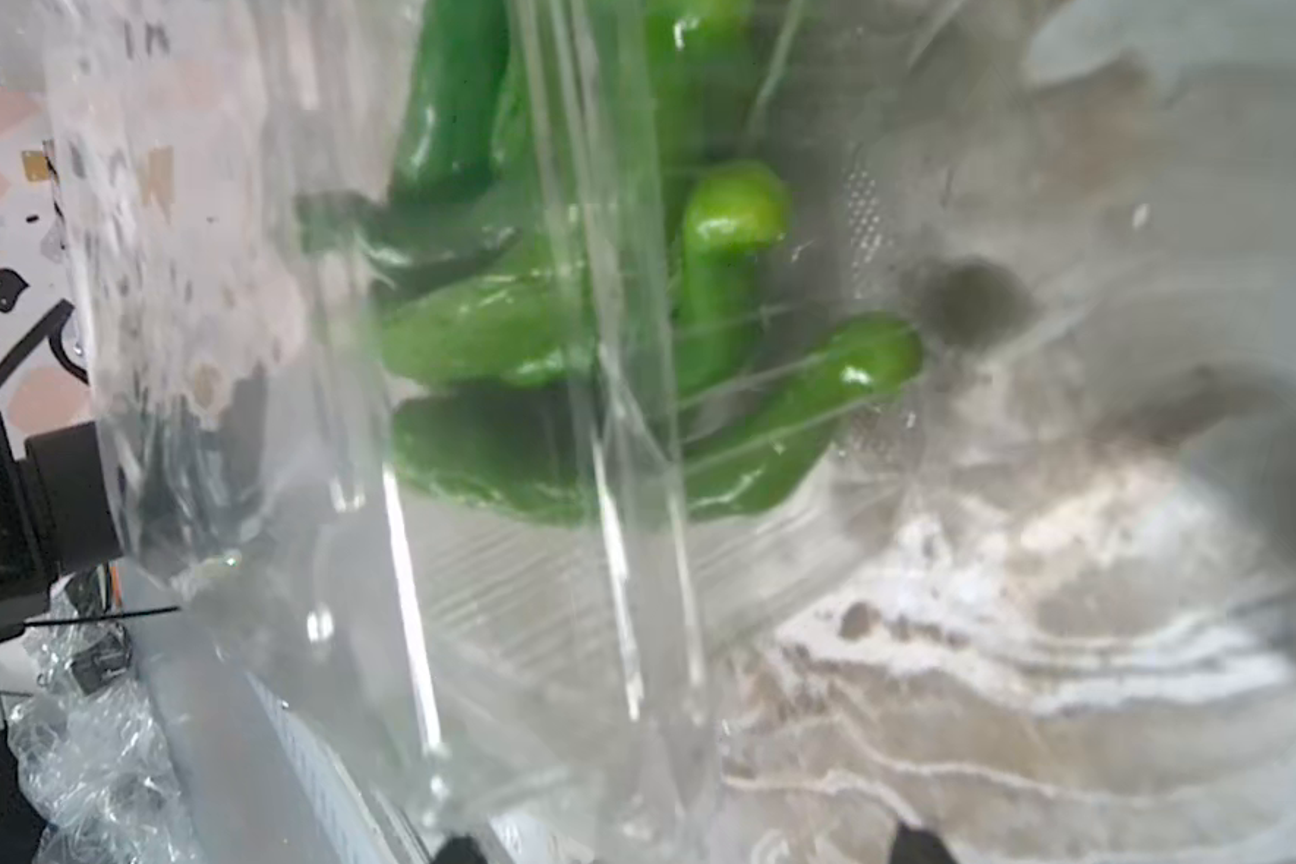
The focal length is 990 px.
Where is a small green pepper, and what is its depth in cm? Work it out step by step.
Position in the image: (744, 463)
Opposite edges: (689, 512), (912, 329)
Size in pixels = √((912 − 689)² + (512 − 329)²) = 288 px
Real size ≈ 3.7 cm
Depth = focal length × real size ÷ size in pixels = 990 × 3.7 ÷ 288 = 12.7 cm
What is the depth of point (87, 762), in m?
0.767
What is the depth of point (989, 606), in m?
0.132
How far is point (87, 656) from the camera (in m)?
0.787
